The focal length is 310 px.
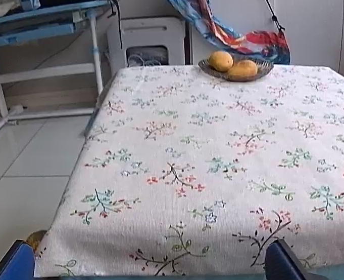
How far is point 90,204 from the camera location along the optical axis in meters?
0.253

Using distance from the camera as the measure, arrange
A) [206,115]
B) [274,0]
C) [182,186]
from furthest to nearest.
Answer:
1. [274,0]
2. [206,115]
3. [182,186]

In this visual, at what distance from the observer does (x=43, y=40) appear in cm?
154.9

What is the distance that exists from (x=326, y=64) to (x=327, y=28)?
189mm

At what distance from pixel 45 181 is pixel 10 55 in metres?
0.932

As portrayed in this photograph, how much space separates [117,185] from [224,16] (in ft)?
4.129

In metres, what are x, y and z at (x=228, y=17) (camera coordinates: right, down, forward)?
(0.266, -0.561, 1.347)

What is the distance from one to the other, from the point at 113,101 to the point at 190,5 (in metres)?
0.975

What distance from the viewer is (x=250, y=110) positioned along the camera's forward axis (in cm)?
45.3

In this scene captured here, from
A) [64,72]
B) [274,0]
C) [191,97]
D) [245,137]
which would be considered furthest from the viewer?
[64,72]

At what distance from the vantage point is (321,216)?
0.233 metres

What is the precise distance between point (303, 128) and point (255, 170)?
0.137m

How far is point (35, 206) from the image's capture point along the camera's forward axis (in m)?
0.934

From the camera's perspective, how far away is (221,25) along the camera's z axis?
1335 mm

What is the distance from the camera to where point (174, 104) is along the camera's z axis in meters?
0.471

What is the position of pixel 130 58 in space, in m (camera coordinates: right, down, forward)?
(-0.193, -0.391, 1.441)

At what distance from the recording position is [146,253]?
23.1cm

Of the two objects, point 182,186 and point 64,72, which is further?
point 64,72

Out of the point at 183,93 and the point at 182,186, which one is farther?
the point at 183,93

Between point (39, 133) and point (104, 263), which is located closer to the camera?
point (104, 263)

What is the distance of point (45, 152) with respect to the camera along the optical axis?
1.258 meters

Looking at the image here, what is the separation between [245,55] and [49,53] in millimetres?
1032

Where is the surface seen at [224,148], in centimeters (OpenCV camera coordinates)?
(5.9, 0.9, 34.5)
